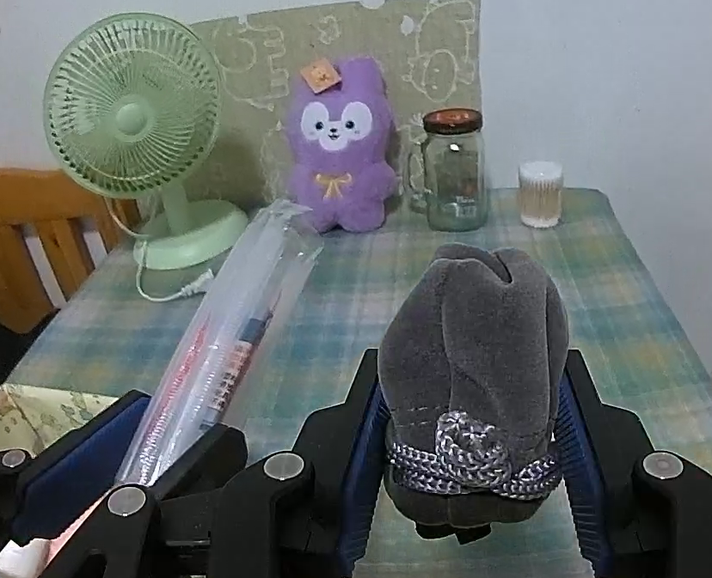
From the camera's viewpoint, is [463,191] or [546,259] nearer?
[546,259]

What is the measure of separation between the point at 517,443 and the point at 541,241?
556 millimetres

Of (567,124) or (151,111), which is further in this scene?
(567,124)

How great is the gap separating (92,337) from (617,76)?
2.470 feet

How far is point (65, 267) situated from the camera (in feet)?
2.942

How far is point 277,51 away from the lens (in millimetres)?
674

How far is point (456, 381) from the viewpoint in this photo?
0.090 m

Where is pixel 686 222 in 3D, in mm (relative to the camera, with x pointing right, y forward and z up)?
(524, 725, 99)

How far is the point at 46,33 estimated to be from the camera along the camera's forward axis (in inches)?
26.91

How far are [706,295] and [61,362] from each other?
991 millimetres

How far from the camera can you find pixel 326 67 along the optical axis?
0.653 meters

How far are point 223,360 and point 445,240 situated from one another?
1.722 ft

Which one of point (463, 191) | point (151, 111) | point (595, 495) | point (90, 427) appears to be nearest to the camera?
point (595, 495)

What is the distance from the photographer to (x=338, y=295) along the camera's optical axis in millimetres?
573

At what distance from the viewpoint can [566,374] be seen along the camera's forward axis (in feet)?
0.333

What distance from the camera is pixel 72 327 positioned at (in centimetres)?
58.8

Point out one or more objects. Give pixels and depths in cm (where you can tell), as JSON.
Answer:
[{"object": "glass jar", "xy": [455, 174]}, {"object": "grey velvet pouch", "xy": [476, 337], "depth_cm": 8.9}, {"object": "cotton swab tub", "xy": [541, 196], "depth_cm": 60.9}]

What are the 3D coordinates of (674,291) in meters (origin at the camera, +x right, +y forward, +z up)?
(0.545, 0.799, -0.015)
